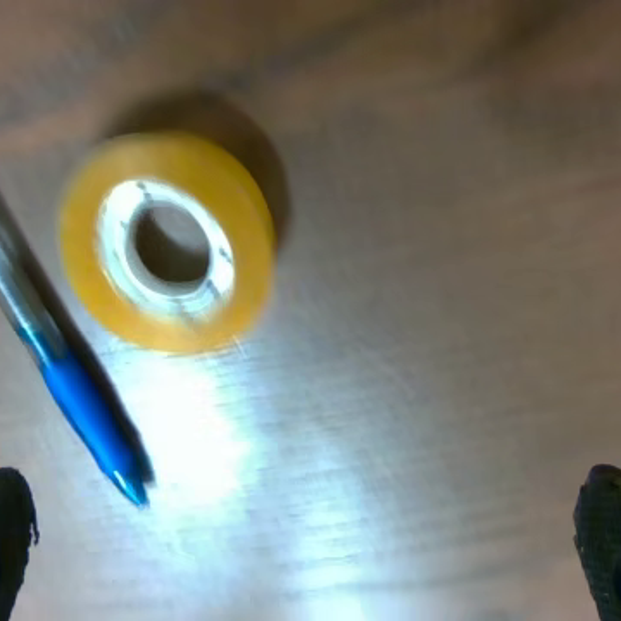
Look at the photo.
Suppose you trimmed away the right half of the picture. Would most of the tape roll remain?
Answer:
yes
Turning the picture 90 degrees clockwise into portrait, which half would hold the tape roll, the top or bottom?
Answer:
top
